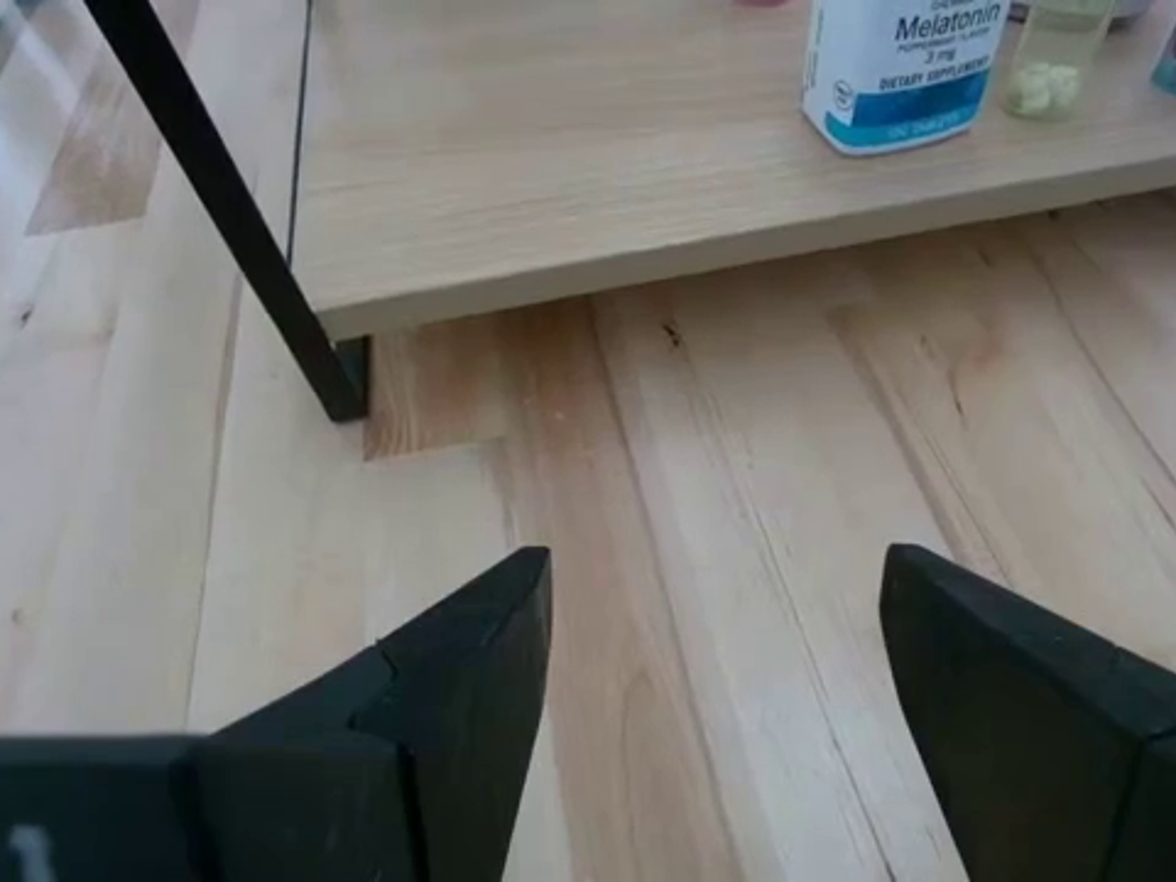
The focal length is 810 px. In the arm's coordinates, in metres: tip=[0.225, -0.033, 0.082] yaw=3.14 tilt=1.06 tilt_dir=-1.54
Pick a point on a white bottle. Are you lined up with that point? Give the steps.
White bottle: pixel (900, 52)
Where the gripper would land if lowered straight down: (727, 794)
Gap right in the image: about 0.055 m
Gap up in the image: about 0.165 m
Image right, in the arm's axes = (cos(yaw), sin(yaw)) = (cos(3.14), sin(3.14)) = (-1.000, 0.002)
Image up, in the arm's axes = (-sin(yaw), cos(yaw)) = (-0.002, -1.000)
Move = gap right * image right + gap up * image up = 0.055 * (-1.000, 0.002) + 0.165 * (-0.002, -1.000) = (-0.055, -0.165) m
New position = tip + move = (0.225, -0.033) + (-0.055, -0.165) = (0.170, -0.198) m
Length of the move = sqrt((-0.055)^2 + (-0.165)^2) = 0.174 m
Lined up (within 0.02 m)? 0.174 >= 0.02, so no
